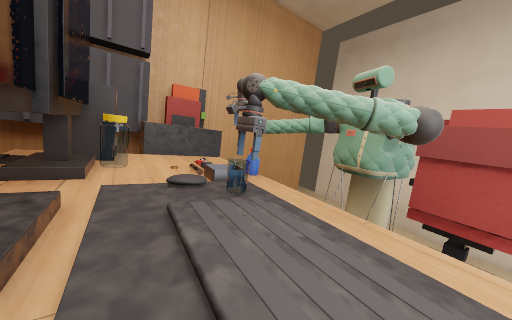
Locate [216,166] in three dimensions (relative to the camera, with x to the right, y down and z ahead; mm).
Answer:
(-183, 30, 913)

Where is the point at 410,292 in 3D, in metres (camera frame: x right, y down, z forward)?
(0.209, 0.179, 0.267)

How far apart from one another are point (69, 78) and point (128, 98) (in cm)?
123.7

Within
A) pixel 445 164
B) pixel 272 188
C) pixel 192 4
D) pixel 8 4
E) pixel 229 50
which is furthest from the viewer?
pixel 229 50

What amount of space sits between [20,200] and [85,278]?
10.49 inches

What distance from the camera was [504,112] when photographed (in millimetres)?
1120

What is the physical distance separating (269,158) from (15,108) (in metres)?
2.563

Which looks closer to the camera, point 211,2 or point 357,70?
point 211,2

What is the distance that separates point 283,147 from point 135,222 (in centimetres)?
268.6

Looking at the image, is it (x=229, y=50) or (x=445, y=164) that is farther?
(x=229, y=50)

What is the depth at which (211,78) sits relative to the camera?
2.216 m

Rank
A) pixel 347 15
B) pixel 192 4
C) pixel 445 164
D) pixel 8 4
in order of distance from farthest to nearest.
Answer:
pixel 347 15, pixel 192 4, pixel 445 164, pixel 8 4

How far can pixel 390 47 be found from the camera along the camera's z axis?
105.95 inches

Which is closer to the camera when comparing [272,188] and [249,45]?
[272,188]

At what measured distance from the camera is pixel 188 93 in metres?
2.028

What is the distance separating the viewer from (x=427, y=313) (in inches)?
9.28

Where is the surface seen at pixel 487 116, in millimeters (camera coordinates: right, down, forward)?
(1375, -258, 1172)

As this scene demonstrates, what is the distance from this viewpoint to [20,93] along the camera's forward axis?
42.5cm

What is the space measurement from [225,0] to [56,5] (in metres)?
2.109

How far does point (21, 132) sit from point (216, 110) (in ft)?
5.244

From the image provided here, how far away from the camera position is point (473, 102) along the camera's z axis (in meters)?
2.035

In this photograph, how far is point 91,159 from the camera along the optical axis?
0.768m

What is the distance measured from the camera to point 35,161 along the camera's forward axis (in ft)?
2.094
